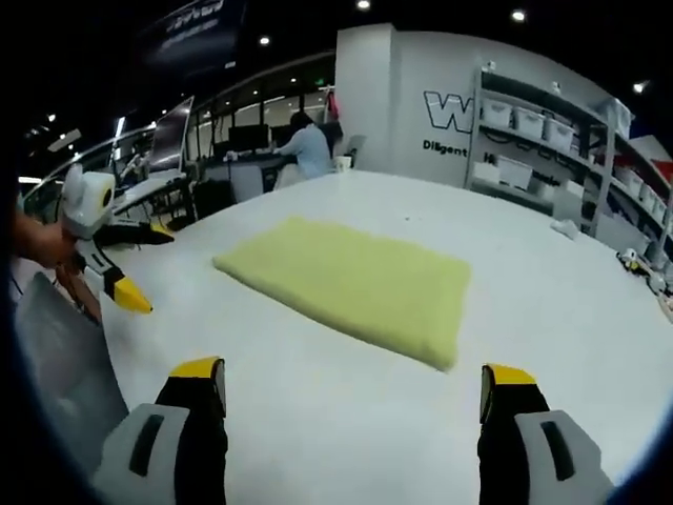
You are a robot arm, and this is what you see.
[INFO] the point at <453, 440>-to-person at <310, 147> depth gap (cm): 180.4
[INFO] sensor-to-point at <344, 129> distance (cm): 231.5
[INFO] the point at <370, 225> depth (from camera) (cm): 46.0
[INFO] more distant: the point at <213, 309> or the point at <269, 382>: point at <213, 309>
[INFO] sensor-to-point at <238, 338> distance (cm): 20.6
